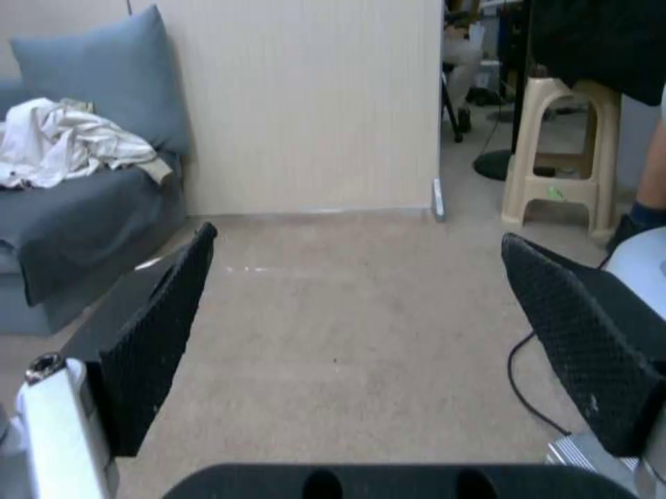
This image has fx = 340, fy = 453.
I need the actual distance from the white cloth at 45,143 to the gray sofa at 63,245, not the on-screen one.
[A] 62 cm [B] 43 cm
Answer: B
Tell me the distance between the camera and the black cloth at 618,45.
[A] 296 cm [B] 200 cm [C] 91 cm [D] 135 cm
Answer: C
